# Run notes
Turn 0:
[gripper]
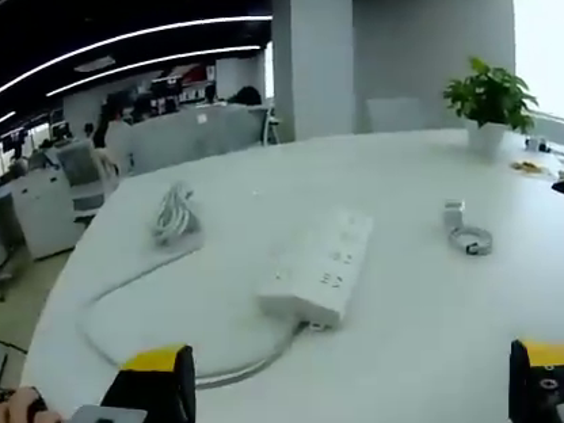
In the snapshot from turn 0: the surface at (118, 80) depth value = 4.18 m
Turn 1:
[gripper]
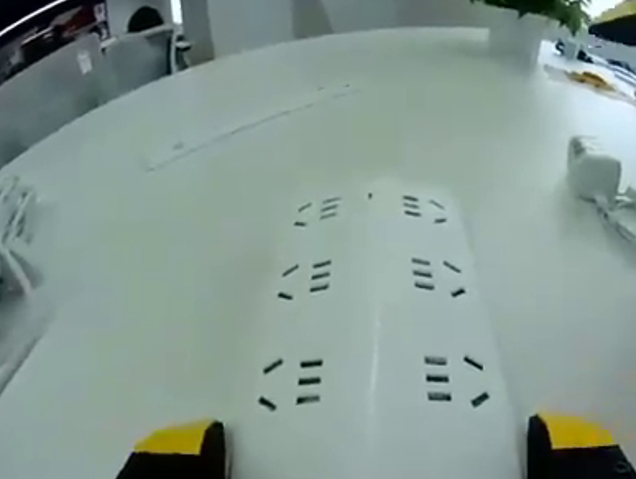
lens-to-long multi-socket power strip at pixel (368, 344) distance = 0.11 m
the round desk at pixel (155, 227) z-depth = 0.23 m
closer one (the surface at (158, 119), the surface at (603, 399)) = The surface at (603, 399)
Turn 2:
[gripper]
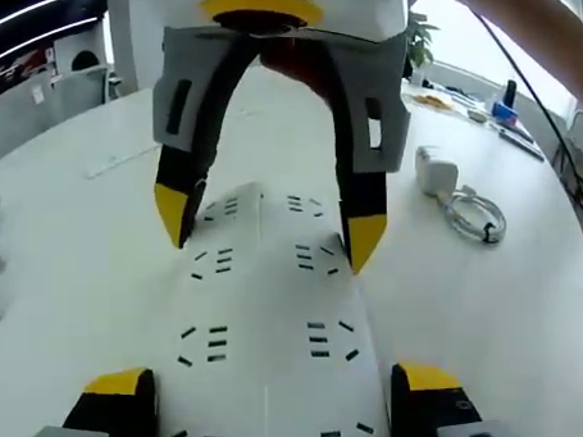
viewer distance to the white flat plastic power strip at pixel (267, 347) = 0.09 m
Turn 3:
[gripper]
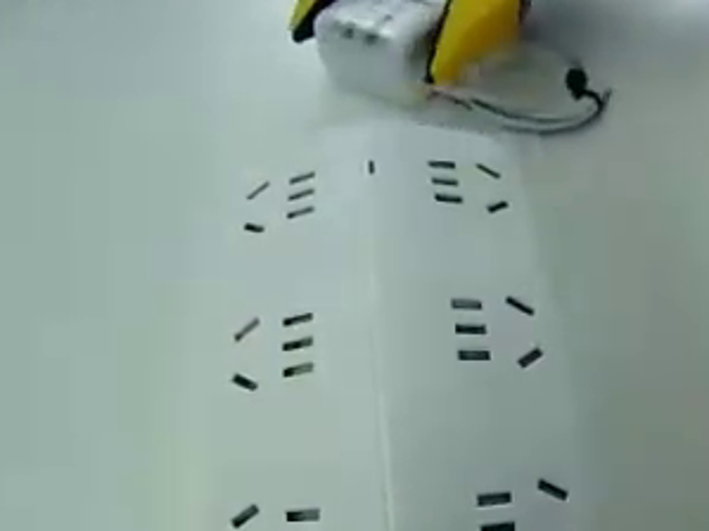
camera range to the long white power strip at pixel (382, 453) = 0.09 m
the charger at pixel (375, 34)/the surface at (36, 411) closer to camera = The surface at (36, 411)
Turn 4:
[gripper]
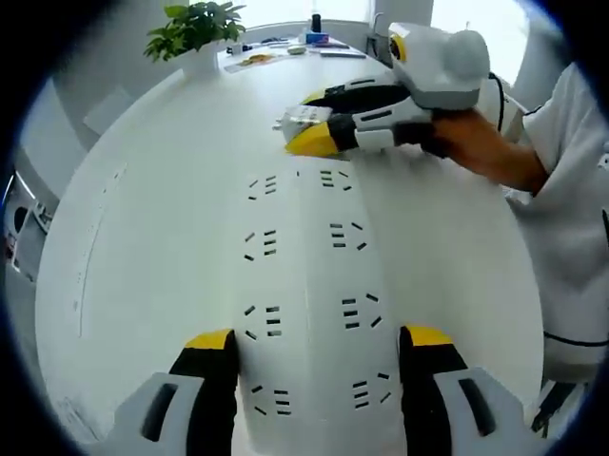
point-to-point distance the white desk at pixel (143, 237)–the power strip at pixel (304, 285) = 0.18 m
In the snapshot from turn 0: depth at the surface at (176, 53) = 4.31 m
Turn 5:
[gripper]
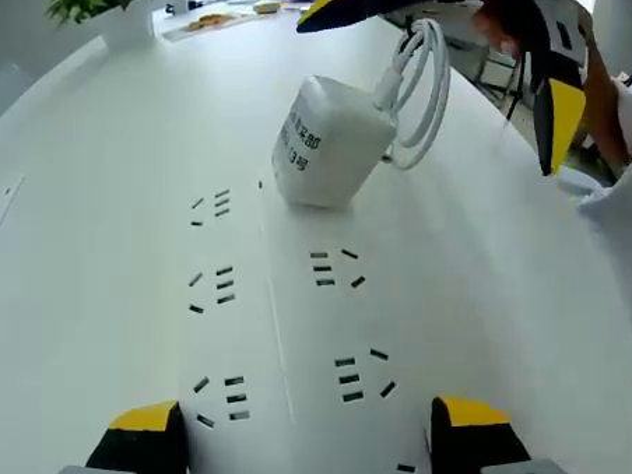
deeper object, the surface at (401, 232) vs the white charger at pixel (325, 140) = The surface at (401, 232)
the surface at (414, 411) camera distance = 0.09 m
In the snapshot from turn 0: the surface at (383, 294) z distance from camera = 0.29 m
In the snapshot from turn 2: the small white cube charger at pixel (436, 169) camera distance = 0.23 m
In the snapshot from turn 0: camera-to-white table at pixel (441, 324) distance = 0.23 m
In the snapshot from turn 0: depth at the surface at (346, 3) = 2.42 m
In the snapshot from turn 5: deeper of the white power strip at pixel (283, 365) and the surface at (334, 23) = The surface at (334, 23)
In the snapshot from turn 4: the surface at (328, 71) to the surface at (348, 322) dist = 0.49 m
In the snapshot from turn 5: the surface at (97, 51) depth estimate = 0.58 m
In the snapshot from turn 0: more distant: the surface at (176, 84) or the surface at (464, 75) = The surface at (176, 84)
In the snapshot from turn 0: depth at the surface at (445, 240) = 0.37 m
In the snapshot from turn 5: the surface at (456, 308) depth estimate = 0.14 m
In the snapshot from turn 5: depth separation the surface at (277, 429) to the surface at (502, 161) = 0.14 m
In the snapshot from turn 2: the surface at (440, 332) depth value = 0.13 m
